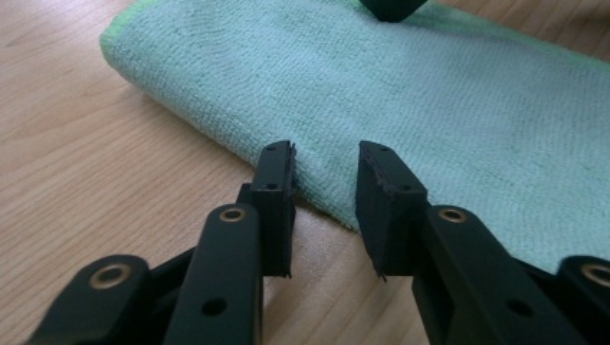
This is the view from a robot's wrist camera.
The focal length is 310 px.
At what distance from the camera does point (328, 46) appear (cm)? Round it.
Approx. 13 centimeters
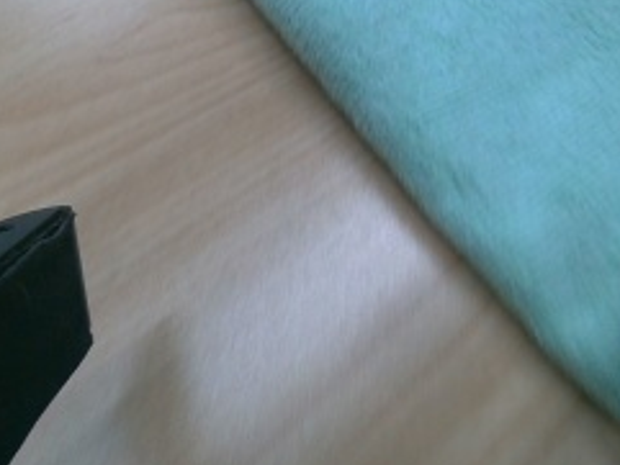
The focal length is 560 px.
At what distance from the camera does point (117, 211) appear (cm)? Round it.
Approx. 13 centimeters
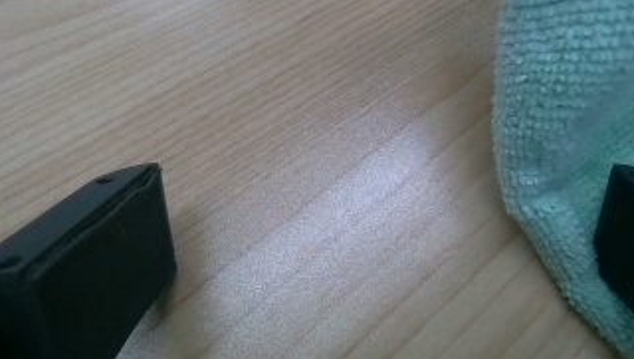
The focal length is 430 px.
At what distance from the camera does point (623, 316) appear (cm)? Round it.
Approx. 8 centimeters
